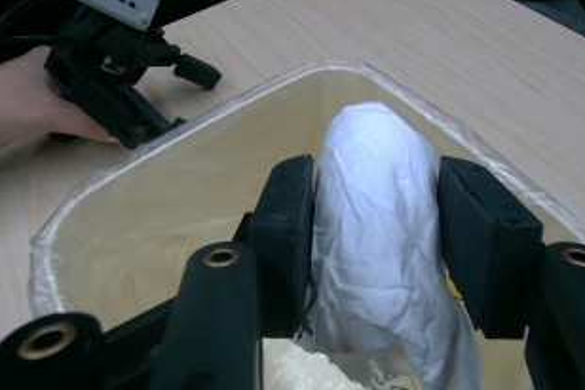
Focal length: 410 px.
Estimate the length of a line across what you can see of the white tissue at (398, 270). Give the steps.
Real span ~ 5.5 cm
Opposite edges: (391, 351), (413, 129)
Span in pixels = sqrt((413 - 391)**2 + (351 - 129)**2) = 223 px
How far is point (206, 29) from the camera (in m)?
0.47
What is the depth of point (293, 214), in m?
0.07
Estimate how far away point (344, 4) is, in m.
0.50
